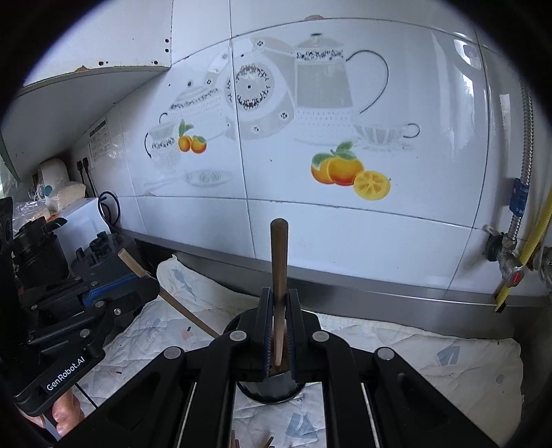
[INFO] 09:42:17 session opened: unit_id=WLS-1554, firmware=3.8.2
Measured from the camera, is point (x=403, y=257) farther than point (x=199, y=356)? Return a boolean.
True
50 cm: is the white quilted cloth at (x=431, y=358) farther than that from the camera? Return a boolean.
False
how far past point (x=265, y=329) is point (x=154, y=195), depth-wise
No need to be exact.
32 cm
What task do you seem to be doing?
Moving a brown stick into or out of a black cup.
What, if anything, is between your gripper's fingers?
A thin brown stick is in line with my fingers and seems to be held between them, above the black cup.
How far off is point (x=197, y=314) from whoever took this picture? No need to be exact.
39 cm
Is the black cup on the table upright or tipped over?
The black cup is standing upright.
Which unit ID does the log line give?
The log line gives the unit ID as WLS-1554.
